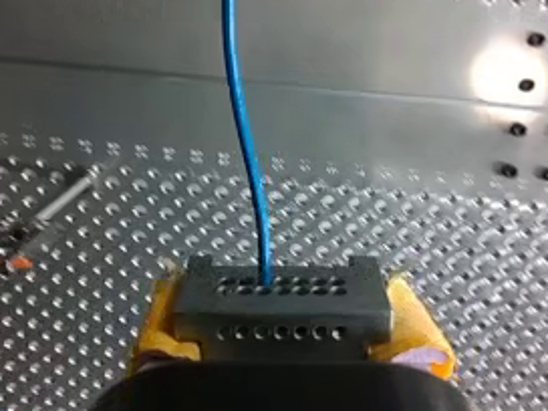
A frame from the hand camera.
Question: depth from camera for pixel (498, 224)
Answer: About 45.5 centimeters.

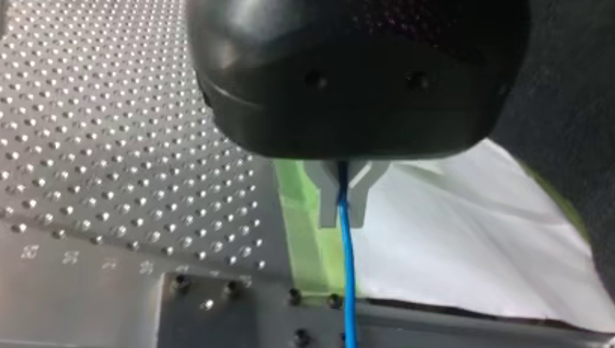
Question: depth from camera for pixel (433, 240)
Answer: About 42.1 centimeters.

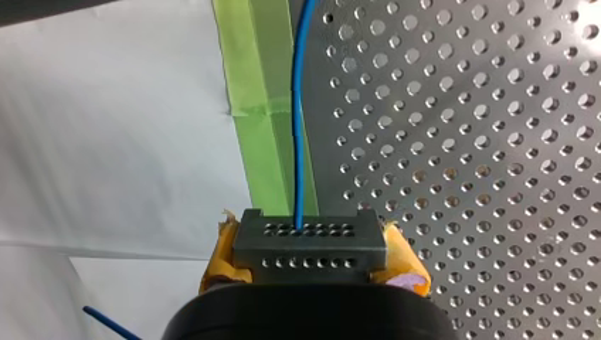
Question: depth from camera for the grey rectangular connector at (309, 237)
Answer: About 11.7 centimeters.

